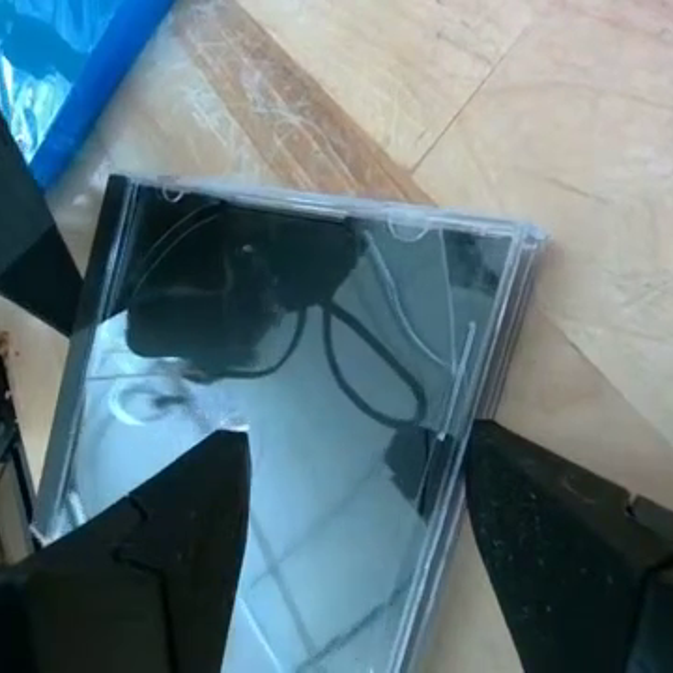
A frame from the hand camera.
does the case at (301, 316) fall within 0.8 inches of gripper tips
No

